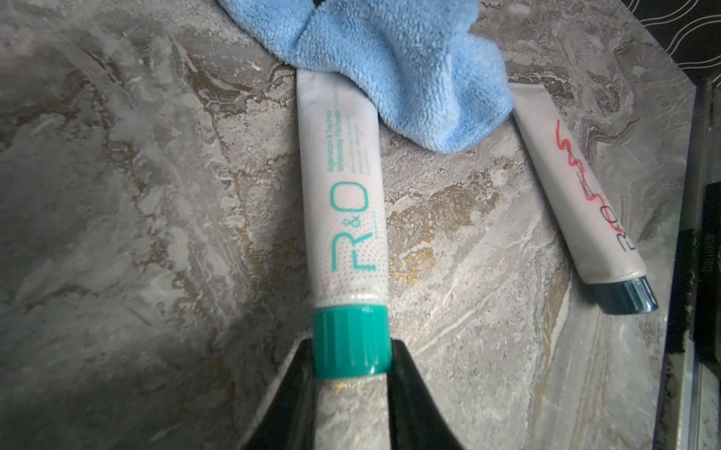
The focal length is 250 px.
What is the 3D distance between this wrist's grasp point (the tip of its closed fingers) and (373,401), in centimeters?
3.8

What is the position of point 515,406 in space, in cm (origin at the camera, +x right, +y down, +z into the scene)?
(8.8, 9.8, 13.9)

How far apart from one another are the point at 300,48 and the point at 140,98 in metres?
0.082

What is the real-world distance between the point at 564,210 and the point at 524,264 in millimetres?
48

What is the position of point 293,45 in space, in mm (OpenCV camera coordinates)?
(-36, -91, 142)

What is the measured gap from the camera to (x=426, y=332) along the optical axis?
5.24 inches

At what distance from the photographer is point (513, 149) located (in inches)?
7.52

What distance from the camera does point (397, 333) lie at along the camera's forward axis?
0.128 m

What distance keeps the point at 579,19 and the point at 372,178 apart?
1.162ft

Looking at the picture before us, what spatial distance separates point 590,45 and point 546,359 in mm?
314

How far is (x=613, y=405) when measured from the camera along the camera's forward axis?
161 mm

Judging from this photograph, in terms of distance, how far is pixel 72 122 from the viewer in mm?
108

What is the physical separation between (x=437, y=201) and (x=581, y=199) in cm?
10.3

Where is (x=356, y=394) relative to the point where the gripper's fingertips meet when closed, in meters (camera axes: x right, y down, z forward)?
(-0.001, 0.026, 0.020)

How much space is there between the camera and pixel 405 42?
130 mm

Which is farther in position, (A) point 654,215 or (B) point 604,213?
(A) point 654,215

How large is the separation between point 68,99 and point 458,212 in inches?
7.93

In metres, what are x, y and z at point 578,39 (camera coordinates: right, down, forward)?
(0.236, -0.178, 0.267)

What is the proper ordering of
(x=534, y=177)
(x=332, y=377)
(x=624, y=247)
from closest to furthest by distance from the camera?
1. (x=332, y=377)
2. (x=624, y=247)
3. (x=534, y=177)

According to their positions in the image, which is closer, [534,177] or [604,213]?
[604,213]

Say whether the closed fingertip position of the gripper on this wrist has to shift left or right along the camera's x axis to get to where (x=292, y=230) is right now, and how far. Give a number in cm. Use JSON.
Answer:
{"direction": "left", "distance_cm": 3.2}

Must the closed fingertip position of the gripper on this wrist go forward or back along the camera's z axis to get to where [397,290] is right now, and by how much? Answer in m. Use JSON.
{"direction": "forward", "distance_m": 0.039}

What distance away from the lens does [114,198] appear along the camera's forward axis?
0.347ft

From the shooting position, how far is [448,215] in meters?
0.156

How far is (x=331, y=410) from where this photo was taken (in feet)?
0.365

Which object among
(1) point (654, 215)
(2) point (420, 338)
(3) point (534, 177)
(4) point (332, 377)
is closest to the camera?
(4) point (332, 377)
